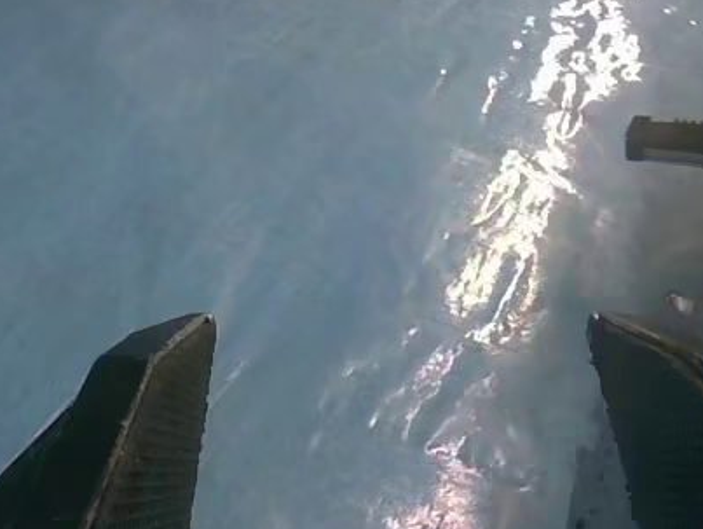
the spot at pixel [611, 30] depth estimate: 15.3 in.
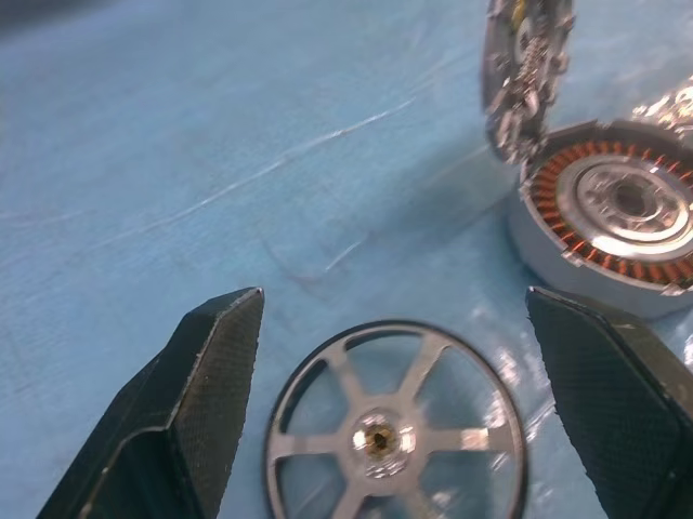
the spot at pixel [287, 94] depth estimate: 10.7 in.
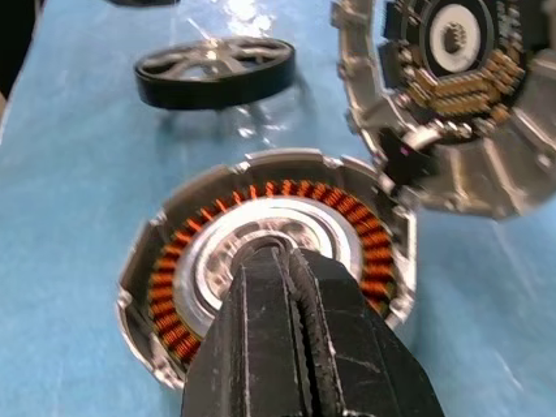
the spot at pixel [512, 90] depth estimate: 4.9 in.
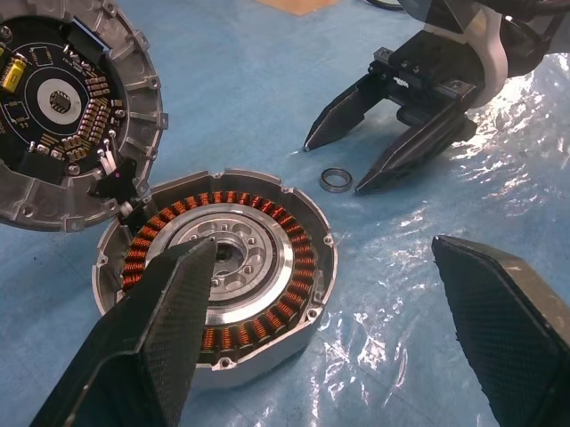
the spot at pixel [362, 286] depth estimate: 7.1 in.
